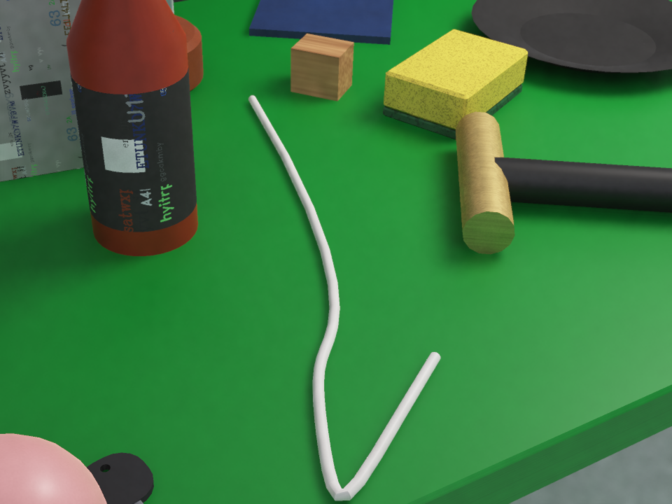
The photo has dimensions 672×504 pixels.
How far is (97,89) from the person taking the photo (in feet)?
1.40

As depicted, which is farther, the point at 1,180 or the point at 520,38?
the point at 520,38

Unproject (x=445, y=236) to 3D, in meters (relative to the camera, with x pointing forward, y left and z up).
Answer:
(0.501, -0.059, 0.008)

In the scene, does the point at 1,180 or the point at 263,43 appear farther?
the point at 263,43

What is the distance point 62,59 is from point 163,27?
4.21 inches

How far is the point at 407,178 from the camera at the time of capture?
0.55 meters

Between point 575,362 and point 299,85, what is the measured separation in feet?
0.97

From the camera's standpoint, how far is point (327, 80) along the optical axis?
2.039 ft

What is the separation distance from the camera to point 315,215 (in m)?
0.51

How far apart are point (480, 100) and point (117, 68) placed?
255mm

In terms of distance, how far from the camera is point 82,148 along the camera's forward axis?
458 millimetres

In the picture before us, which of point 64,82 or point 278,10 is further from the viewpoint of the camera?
point 278,10

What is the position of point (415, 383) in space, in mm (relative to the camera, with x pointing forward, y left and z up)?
(402, -34, -57)

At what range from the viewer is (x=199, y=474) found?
14.32 inches

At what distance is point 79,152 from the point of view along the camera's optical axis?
0.54 meters

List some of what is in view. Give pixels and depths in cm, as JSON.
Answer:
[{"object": "hammer", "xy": [540, 185], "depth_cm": 51.4}]

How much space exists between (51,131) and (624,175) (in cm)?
31.9

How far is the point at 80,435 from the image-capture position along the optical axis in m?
0.38
